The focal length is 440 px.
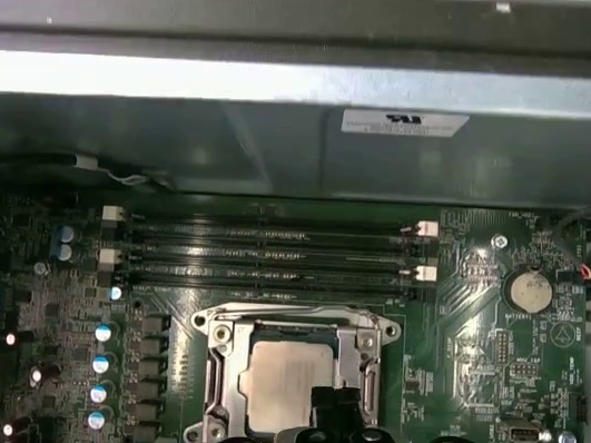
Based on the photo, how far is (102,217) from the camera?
21.0cm

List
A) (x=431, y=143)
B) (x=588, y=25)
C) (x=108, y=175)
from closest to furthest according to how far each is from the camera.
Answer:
(x=588, y=25) < (x=431, y=143) < (x=108, y=175)

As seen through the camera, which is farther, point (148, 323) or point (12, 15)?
point (148, 323)

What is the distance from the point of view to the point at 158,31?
0.075 m

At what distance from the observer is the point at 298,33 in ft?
0.243

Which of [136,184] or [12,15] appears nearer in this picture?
[12,15]

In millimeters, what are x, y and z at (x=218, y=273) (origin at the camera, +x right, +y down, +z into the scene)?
(-38, 26, 218)

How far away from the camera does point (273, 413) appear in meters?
0.204

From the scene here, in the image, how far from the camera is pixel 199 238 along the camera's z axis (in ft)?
0.722

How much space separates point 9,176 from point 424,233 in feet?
0.608

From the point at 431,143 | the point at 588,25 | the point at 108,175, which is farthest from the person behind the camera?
the point at 108,175

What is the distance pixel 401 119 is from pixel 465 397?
0.522 feet

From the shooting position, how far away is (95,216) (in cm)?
22.5

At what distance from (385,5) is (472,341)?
0.182m

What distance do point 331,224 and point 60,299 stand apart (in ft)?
0.460

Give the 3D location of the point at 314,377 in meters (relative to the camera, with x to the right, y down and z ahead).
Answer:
(0.009, 0.073, 0.205)

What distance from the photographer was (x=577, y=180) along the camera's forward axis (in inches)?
6.17

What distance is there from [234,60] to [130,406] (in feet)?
0.640

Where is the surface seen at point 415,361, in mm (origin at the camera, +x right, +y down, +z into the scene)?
(59, 68, 211)

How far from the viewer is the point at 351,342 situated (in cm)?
20.7

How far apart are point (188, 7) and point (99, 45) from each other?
0.054 ft

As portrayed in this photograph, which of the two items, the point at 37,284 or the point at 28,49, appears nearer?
the point at 28,49

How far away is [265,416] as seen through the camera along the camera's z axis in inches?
8.03
